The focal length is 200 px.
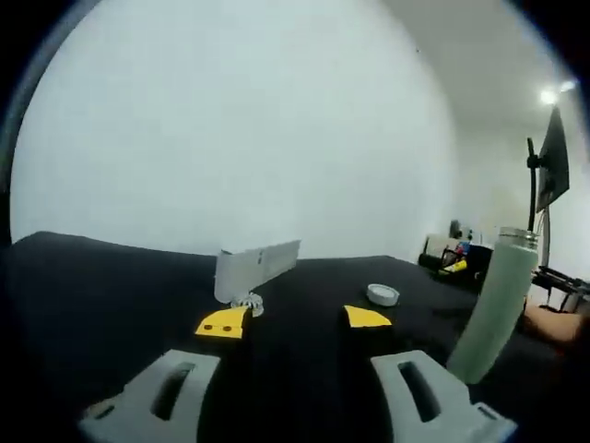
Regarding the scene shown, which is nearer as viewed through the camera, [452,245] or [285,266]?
[285,266]

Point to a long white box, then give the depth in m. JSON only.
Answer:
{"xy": [256, 268], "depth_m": 0.270}

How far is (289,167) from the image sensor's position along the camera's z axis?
45.4 centimetres

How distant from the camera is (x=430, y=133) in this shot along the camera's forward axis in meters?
0.95

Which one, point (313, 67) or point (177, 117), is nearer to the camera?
point (177, 117)

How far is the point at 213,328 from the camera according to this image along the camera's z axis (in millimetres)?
78

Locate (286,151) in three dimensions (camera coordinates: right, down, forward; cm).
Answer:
(-2.9, -16.6, 44.2)

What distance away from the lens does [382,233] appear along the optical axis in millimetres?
741

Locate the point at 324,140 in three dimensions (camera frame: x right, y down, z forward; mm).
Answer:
(73, -224, 503)

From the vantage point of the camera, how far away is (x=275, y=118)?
40.8 centimetres

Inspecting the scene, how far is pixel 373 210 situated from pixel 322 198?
0.26m

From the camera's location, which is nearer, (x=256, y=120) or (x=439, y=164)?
(x=256, y=120)

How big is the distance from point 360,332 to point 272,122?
444 millimetres

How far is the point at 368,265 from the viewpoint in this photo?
567 millimetres

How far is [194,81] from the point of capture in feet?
0.93

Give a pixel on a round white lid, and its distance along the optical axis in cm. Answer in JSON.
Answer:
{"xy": [383, 294], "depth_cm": 29.4}

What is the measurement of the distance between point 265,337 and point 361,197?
0.56 metres

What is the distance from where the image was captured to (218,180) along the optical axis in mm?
367

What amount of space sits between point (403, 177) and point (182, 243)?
86.8cm

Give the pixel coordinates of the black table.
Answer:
(101, 286)
